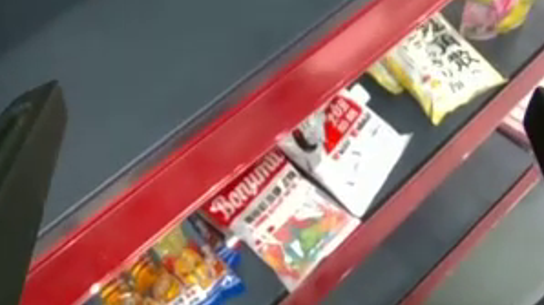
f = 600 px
**Question:** what depth is the surface at (x=347, y=126) at
Roughly is fine.
**Answer:** 80 cm

**Question:** Which is closest to the camera between the surface at (x=156, y=190) and the surface at (x=210, y=302)?
**Answer:** the surface at (x=156, y=190)

**Question:** Is the surface at (x=161, y=214) more than 10 cm from where the picture was taken? (Y/N)
**Answer:** Y

**Question:** What's the depth to the surface at (x=240, y=66)? Roughly is fine.
**Answer:** 38 cm

**Question:** how far is it the surface at (x=210, y=302) to the surface at (x=156, y=190)
Roughly is fine.
**Answer:** 39 cm

**Question:** which is deeper the surface at (x=486, y=238) or the surface at (x=2, y=81)
**Answer:** the surface at (x=486, y=238)

**Question:** Kindly provide the distance between the surface at (x=240, y=66) and the surface at (x=486, y=238). Roughly is fine.
**Answer:** 106 cm

